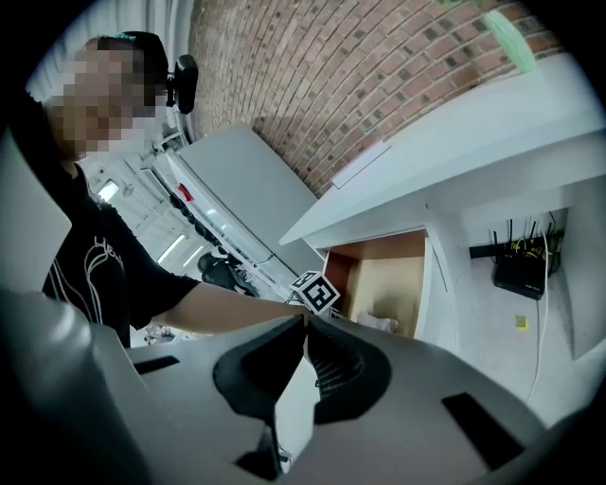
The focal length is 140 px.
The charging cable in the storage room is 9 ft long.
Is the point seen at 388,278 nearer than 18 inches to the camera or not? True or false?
True.
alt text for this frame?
Fisheye wrist-camera view of a person in a black T-shirt beside a white desk, with a brick-patterned wall behind.
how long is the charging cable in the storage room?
It's 9 ft long.
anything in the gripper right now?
There's a flat, whitish piece between the black gripper fingers, but I can't tell whether it's being held or is part of the gripper.
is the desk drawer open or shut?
The drawer is open.
